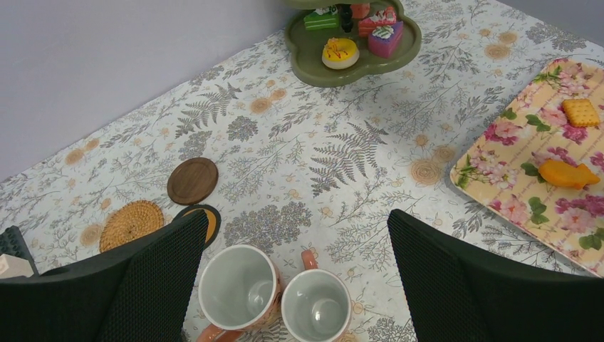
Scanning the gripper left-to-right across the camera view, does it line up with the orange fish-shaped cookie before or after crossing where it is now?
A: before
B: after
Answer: B: after
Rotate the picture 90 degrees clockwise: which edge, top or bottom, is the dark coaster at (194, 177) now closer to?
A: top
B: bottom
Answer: A: top
